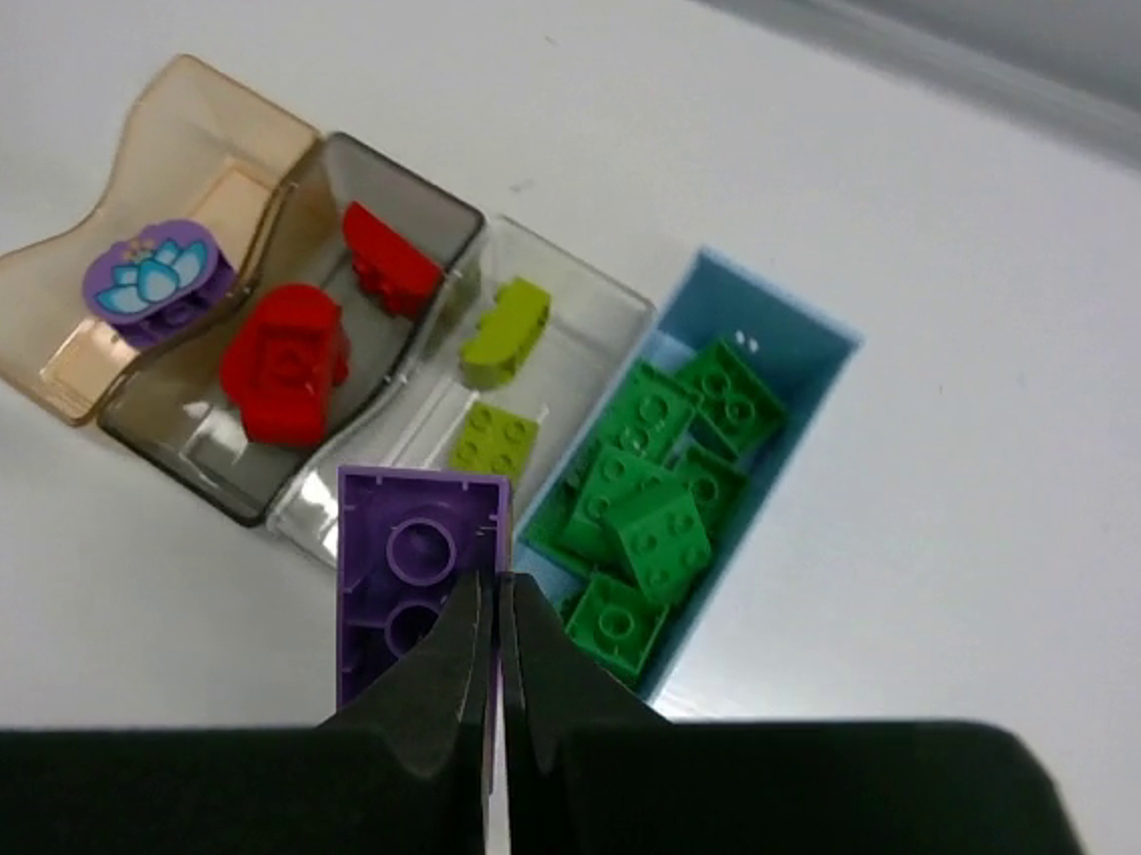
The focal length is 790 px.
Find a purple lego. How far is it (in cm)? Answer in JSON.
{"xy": [155, 282], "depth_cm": 35.2}
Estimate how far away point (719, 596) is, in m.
0.354
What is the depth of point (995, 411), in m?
0.379
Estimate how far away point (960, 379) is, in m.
0.383
